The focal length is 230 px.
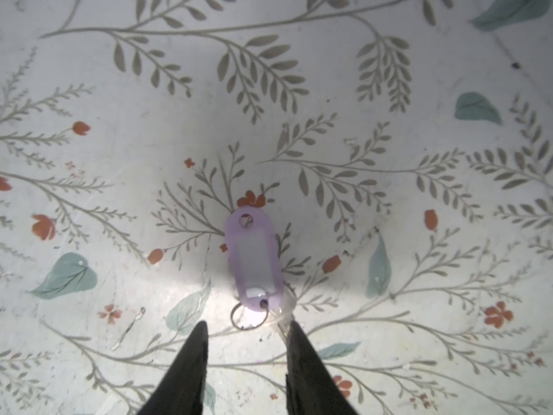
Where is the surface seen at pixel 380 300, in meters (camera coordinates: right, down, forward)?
(0.051, 0.044, 0.125)

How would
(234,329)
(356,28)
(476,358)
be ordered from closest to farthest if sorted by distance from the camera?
(356,28), (234,329), (476,358)

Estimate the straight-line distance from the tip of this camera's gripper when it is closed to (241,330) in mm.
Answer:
27

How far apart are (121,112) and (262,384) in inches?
5.65

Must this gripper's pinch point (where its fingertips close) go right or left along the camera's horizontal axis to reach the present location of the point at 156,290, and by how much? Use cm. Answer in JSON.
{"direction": "left", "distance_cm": 4.9}

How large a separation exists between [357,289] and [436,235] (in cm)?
4.4

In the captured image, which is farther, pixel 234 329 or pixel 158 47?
pixel 234 329

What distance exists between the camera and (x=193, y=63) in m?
0.092

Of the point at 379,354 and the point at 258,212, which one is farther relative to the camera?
the point at 379,354

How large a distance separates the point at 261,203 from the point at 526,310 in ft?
0.482

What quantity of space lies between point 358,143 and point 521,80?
0.072 meters

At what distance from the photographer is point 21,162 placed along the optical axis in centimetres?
8.9

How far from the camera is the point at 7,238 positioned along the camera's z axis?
94 millimetres

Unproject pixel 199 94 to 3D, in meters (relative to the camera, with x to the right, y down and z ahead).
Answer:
(-0.033, -0.044, 0.094)

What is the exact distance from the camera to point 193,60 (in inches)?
3.60

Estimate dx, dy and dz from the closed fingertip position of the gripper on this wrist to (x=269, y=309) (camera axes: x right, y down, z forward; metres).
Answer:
(0.006, -0.003, 0.020)

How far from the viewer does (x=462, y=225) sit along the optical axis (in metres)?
0.123

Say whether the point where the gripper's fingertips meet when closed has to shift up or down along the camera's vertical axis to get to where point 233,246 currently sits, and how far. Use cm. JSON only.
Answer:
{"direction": "up", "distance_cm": 3.2}

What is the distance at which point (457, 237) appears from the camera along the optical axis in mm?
123

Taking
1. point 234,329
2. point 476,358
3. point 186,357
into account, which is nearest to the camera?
point 186,357

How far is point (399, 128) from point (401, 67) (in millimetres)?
23

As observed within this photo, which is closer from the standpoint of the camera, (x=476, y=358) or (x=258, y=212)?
(x=258, y=212)

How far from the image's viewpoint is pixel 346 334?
12.7 cm

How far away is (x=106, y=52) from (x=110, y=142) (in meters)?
0.033

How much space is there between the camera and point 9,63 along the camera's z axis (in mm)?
81

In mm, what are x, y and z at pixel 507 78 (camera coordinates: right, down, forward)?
(98, -51, 111)

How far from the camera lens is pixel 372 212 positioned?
115 millimetres
